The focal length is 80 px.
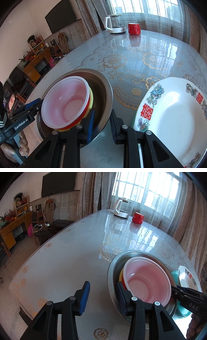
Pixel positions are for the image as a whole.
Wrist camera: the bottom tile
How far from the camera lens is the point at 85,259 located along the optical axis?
0.210 m

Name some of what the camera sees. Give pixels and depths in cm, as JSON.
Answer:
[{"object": "steel basin", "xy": [112, 267], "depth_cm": 13.5}]

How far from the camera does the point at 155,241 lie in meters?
0.385

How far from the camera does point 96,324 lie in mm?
110

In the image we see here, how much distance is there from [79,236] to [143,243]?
0.283m

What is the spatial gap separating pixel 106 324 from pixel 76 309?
8.9 centimetres

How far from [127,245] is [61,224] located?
1.316 metres

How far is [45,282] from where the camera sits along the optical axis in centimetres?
14.5

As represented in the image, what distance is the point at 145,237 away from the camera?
38.6 centimetres

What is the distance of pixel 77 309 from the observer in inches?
2.55

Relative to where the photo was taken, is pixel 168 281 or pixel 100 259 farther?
pixel 100 259

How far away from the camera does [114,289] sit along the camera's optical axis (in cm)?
10.8

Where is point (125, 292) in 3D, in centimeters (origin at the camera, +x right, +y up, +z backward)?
(2.6, -3.5, -8.5)

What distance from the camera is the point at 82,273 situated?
0.586 ft

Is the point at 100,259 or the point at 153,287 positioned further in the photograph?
the point at 100,259

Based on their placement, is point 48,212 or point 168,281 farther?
point 48,212

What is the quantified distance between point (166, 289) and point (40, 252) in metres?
0.359

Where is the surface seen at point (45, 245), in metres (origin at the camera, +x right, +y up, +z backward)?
(-0.208, 0.061, -0.225)
